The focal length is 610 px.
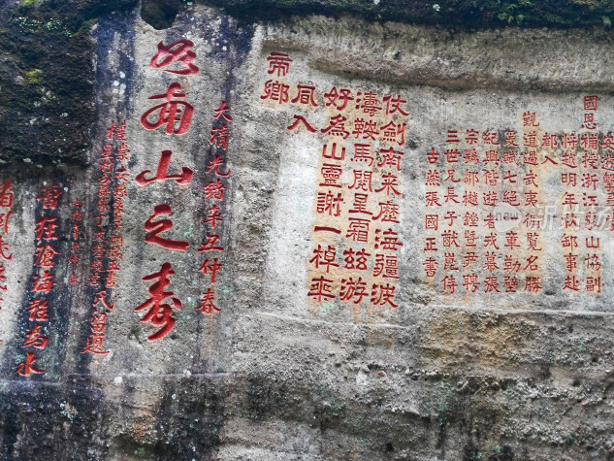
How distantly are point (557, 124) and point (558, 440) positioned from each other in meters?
2.70

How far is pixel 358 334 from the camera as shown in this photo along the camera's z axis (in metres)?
5.13

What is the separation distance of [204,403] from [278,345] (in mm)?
740

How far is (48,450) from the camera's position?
190 inches

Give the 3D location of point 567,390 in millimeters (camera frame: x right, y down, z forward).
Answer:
(2148, 1317, 5041)

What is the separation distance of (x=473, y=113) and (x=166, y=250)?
296 cm

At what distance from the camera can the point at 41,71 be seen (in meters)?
5.16

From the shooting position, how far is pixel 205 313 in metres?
5.01

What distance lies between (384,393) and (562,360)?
151 centimetres

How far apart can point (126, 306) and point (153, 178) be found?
42.0 inches

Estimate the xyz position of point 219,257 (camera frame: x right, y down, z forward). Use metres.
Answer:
(-0.72, 0.22, 5.07)

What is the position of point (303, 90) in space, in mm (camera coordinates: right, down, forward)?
(-34, -1238, 5416)

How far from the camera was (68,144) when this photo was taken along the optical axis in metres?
5.05

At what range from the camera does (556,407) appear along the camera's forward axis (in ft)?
16.5

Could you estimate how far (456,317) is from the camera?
5153mm

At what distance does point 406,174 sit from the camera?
5.41 m

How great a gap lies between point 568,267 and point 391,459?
2.20 meters

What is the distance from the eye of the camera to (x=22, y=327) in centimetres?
496
